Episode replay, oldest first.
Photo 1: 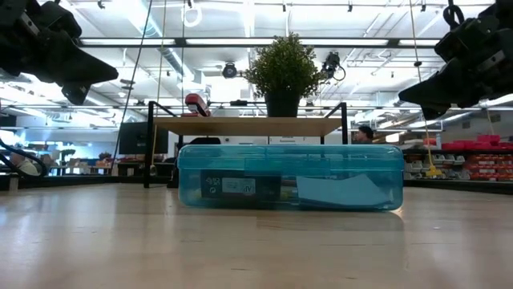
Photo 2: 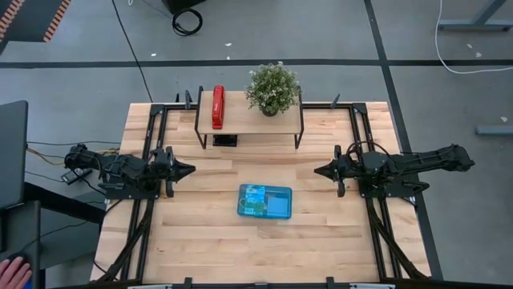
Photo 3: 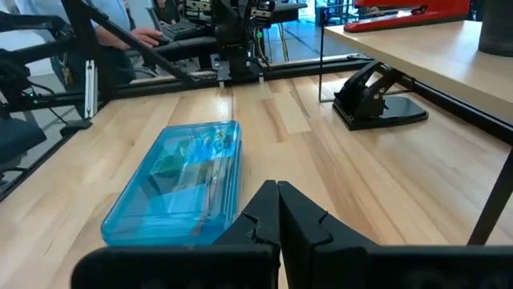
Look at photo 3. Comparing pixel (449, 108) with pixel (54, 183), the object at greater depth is pixel (449, 108).
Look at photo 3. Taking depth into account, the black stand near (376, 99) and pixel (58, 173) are 527 mm apart.
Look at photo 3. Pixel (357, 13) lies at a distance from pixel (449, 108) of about 237 mm.
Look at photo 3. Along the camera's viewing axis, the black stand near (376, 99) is 417 mm out.
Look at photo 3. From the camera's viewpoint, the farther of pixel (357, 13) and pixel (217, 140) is pixel (357, 13).
